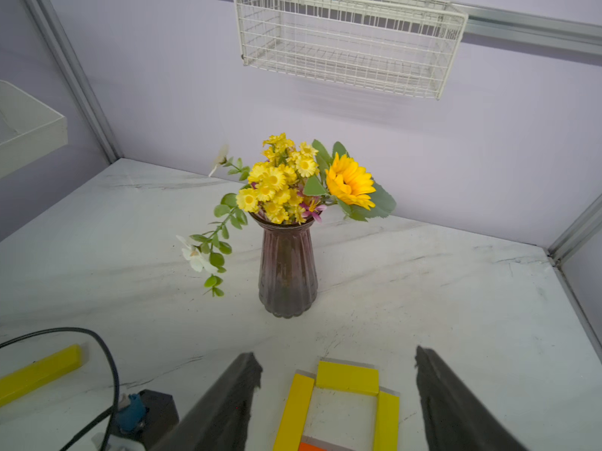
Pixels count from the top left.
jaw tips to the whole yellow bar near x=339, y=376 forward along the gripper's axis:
7 inches.
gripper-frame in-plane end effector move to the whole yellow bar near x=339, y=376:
Right 0 inches, then down 11 inches.
